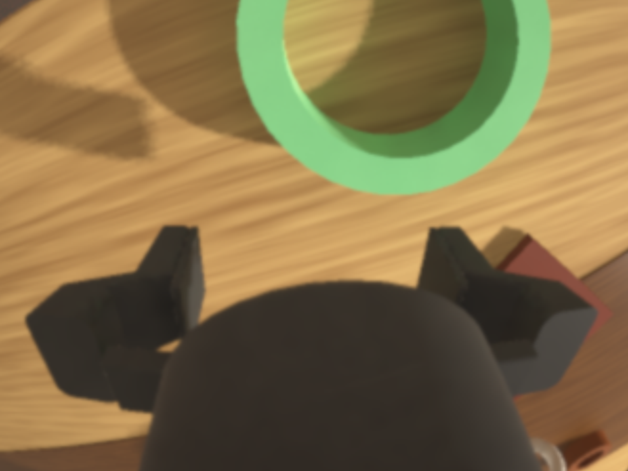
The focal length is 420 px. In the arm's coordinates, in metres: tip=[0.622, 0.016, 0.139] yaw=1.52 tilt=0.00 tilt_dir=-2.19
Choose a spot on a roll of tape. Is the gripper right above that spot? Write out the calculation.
Roll of tape: pixel (501, 65)
Spot straight below the gripper: (305, 185)
Gap right in the picture ≈ 0.066 m
Gap up in the picture ≈ 0.053 m
Picture right, in the arm's axes = (cos(yaw), sin(yaw)) = (cos(1.52), sin(1.52)) = (0.051, 0.999)
Picture up, in the arm's axes = (-sin(yaw), cos(yaw)) = (-0.999, 0.051)
Move = gap right × picture right + gap up × picture up = 0.066 × (0.051, 0.999) + 0.053 × (-0.999, 0.051) = (-0.050, 0.069) m
Goal = tip + move = (0.622, 0.016) + (-0.050, 0.069) = (0.572, 0.085) m
Length of the move = √((-0.050)² + 0.069²) = 0.085 m
Lined up (within 0.02 m)? 0.085 ≥ 0.02, so no
